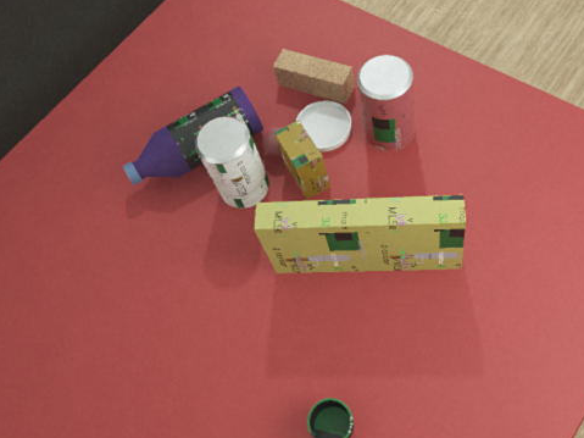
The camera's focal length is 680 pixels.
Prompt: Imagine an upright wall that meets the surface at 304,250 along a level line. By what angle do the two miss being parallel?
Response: 0 deg

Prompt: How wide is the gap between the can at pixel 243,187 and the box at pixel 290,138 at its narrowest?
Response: 2.8 centimeters

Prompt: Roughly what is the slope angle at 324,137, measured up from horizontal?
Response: 0 deg

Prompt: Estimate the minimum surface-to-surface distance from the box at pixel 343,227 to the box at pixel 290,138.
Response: 6.8 centimeters

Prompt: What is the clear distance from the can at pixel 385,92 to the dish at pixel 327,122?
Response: 1.8 centimeters

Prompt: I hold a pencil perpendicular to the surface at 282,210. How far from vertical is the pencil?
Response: 0 deg

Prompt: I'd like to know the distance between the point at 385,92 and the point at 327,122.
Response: 15.3 centimeters

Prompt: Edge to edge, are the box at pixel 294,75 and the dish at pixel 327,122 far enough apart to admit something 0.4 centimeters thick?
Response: Yes

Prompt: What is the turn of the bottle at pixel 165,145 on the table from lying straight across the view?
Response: 29 deg

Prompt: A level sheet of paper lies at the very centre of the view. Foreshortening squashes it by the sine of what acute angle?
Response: 62 deg

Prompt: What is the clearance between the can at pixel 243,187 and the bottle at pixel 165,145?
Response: 1.7 centimeters

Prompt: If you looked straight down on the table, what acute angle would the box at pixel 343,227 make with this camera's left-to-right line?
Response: 3 deg

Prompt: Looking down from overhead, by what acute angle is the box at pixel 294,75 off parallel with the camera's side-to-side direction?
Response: 25 deg

